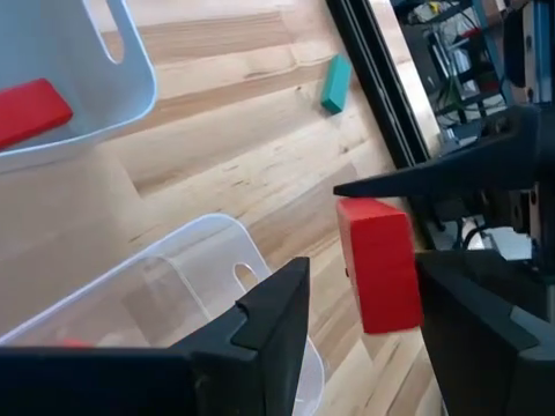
With zero at the image's left edge, would a horizontal ruler reading at the orange-red block @ (20, 111) exceed one at the green block @ (340, 69)?
Answer: no
Were the two exactly the same model, which would appear bigger in this gripper's view, the green block @ (340, 69) or the orange-red block @ (20, 111)?
Answer: the orange-red block
Turned upside down by a half turn, would the image show the orange-red block @ (20, 111) in its left half?
Answer: no
If this photo were flipped top-to-bottom, on which side of centre would the white bin @ (32, 39) be: left or right?
Answer: left
Suppose a depth sensor read the orange-red block @ (20, 111) as exactly as far away as the green block @ (340, 69), and the reading for the green block @ (340, 69) was accurate. Was the reading for the orange-red block @ (20, 111) too high or too low?
Answer: too high
